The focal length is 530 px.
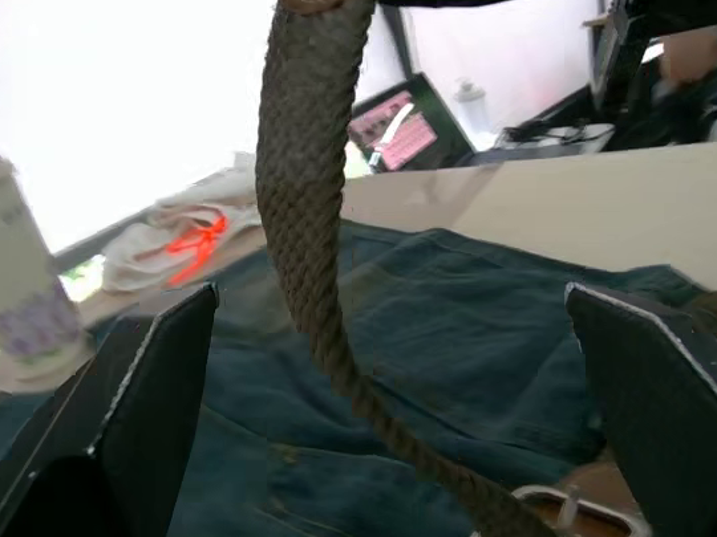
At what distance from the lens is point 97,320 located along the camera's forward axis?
0.493 meters

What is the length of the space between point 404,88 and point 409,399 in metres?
0.965

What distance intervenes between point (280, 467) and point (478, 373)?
0.118 meters

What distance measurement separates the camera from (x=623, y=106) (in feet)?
0.529

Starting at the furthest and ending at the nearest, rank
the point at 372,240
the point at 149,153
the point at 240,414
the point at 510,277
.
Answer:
the point at 149,153 → the point at 372,240 → the point at 510,277 → the point at 240,414

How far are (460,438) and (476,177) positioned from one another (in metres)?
0.425

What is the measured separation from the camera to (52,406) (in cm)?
6.4

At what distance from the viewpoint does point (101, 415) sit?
6.2 cm

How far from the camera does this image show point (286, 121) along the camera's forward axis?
0.118 meters

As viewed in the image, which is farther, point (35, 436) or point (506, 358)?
point (506, 358)

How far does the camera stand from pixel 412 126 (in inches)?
43.57

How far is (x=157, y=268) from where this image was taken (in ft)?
1.878

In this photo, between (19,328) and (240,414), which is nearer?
(240,414)

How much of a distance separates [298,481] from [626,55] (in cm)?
21.1

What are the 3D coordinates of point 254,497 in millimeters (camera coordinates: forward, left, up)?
(241, 49, -107)

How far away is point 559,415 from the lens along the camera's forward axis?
240 millimetres

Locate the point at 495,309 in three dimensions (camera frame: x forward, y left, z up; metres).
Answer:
(0.347, -0.090, -0.028)

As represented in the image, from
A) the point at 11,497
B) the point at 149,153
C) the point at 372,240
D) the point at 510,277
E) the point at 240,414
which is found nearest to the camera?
the point at 11,497

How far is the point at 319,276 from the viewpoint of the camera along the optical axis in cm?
12.1

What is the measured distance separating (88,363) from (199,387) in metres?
0.025

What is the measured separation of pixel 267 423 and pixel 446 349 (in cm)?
11.5

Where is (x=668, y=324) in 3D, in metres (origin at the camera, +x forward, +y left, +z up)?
(0.076, -0.045, -0.008)

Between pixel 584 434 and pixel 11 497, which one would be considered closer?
pixel 11 497
